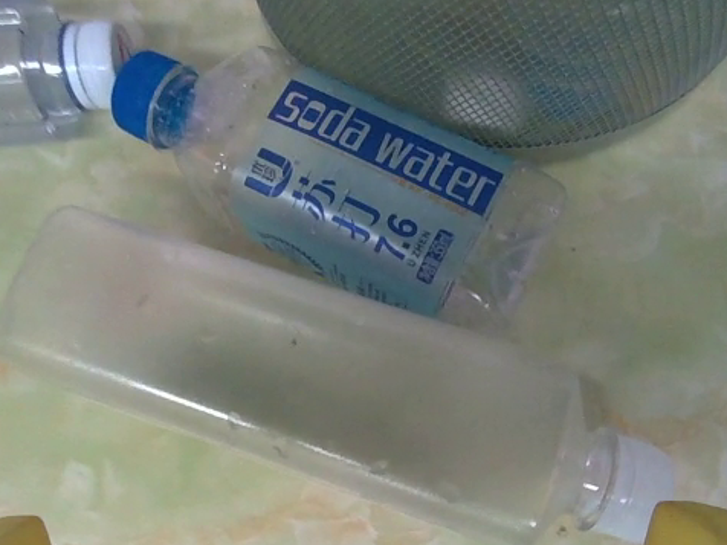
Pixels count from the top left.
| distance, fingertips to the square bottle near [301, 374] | 7.7 centimeters |
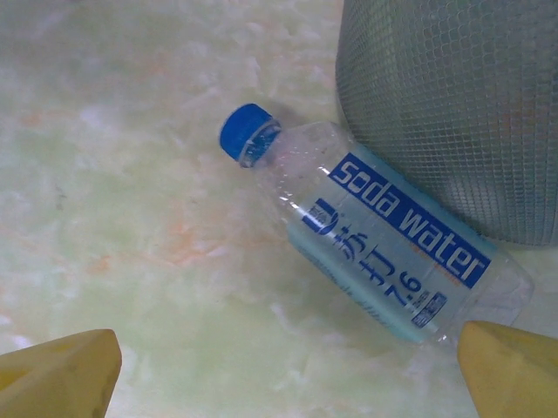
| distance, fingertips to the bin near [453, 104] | 9.8 centimeters |
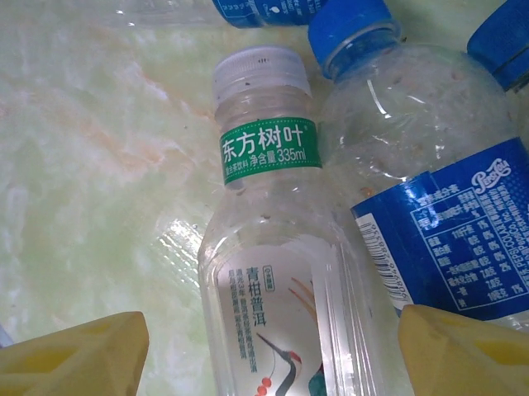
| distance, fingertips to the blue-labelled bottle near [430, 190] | 5.8 centimeters |
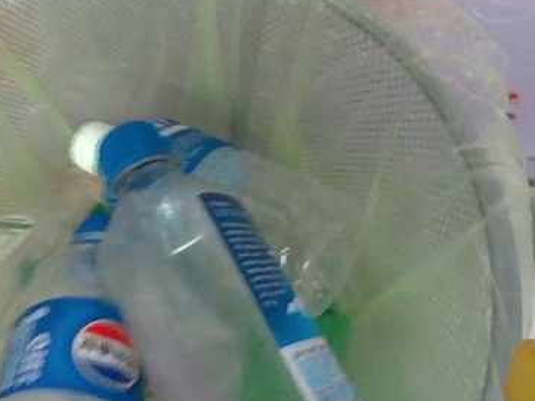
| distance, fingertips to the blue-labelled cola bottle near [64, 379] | 11.7 centimeters |
